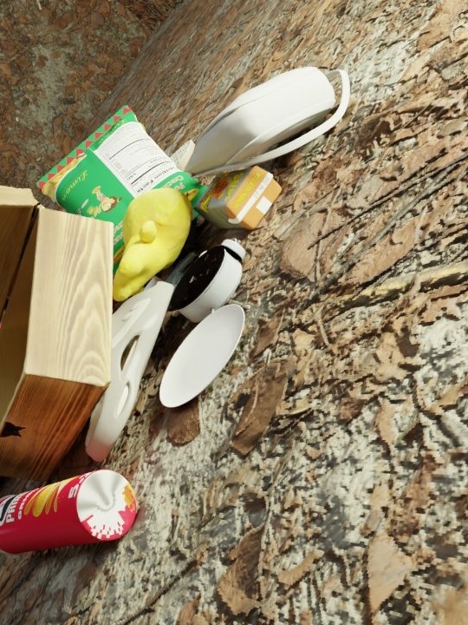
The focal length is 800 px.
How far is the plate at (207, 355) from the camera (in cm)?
86.3
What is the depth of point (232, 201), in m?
1.026
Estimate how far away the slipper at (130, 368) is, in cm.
97.3
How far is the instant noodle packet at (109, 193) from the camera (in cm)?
123.0
